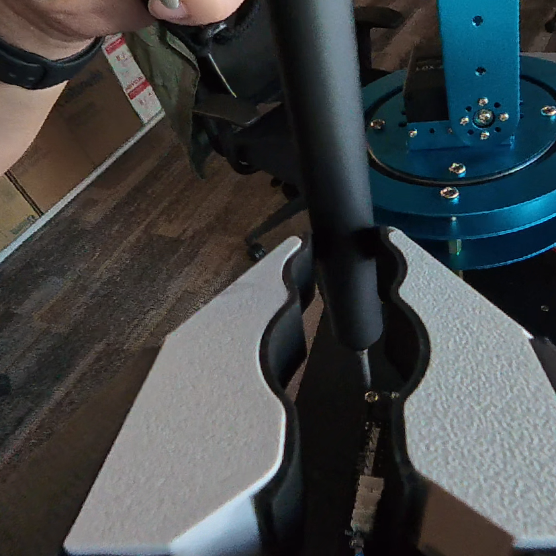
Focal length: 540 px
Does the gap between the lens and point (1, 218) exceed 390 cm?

no

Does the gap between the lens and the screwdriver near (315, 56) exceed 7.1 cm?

yes

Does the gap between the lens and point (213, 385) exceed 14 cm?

no

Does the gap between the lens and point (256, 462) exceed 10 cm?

no

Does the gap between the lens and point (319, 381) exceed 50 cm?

no

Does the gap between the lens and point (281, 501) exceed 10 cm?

no

